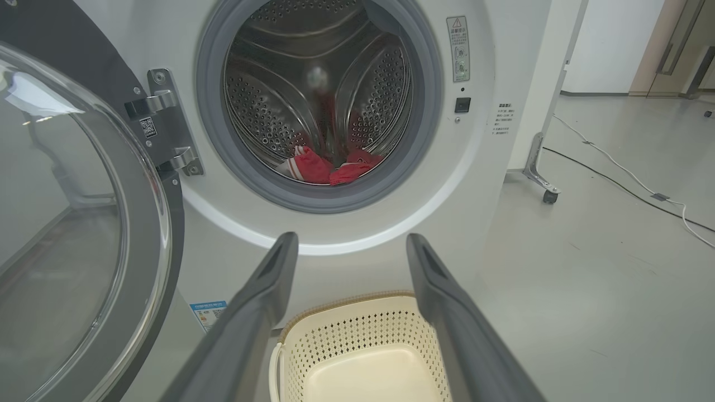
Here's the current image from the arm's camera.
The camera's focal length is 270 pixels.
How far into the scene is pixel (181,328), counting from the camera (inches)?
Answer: 22.8 inches
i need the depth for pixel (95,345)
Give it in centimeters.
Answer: 21.7 centimeters
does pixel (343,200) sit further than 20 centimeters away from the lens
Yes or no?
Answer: yes
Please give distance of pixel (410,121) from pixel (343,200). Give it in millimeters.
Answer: 158 millimeters
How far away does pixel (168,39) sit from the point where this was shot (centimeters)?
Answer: 28.4 centimeters
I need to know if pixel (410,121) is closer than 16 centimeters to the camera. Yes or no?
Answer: no
